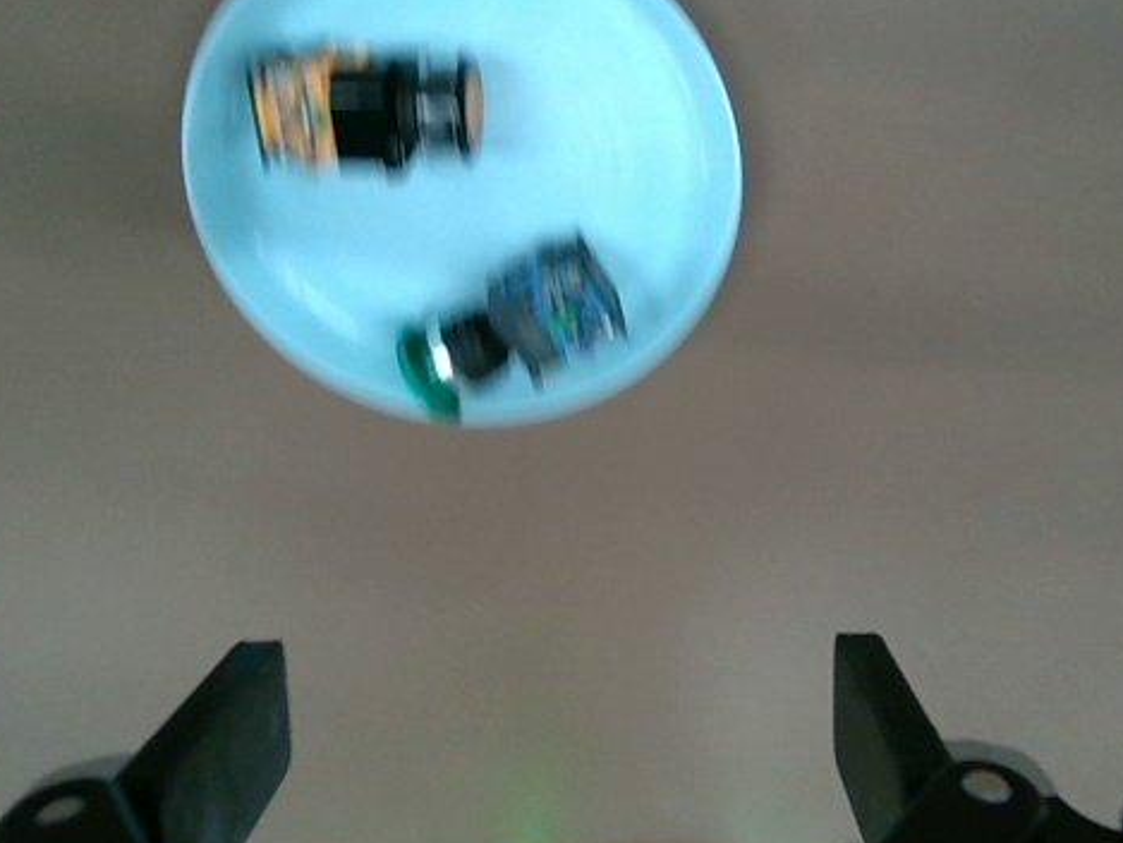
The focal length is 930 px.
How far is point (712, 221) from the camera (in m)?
0.329
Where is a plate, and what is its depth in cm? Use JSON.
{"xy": [609, 147], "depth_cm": 32.6}
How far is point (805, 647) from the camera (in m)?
0.461
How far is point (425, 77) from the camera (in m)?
0.282
